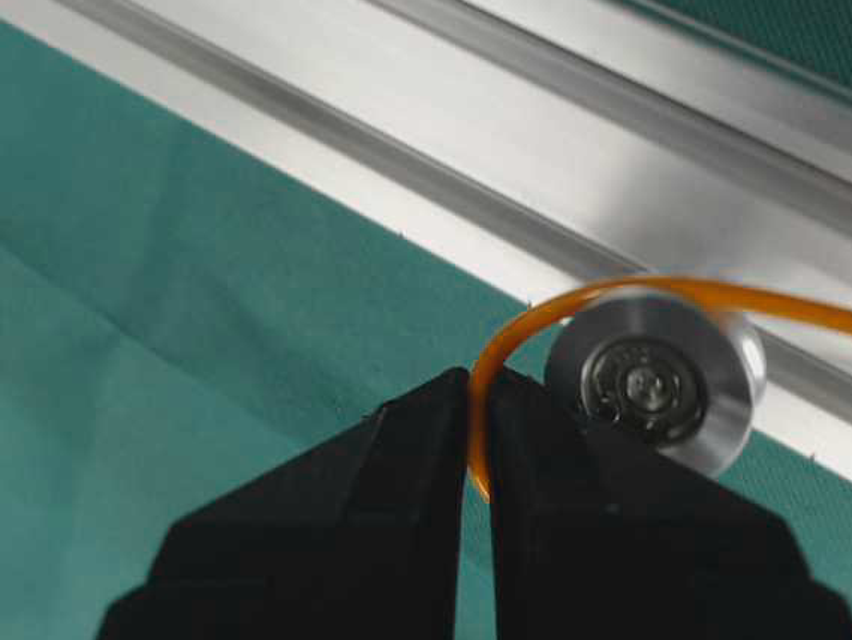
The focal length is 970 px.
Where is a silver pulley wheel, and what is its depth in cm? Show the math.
Pixel: (644, 361)
Endpoints: (569, 322), (751, 408)
Span in pixels = √((751 − 569)² + (408 − 322)²) = 201 px
Physical span ≈ 2.9 cm
Depth = focal length × physical span ÷ span in pixels = 970 × 2.9 ÷ 201 = 14.0 cm
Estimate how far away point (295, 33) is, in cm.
19.1
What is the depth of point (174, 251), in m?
0.258
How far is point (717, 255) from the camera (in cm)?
17.1
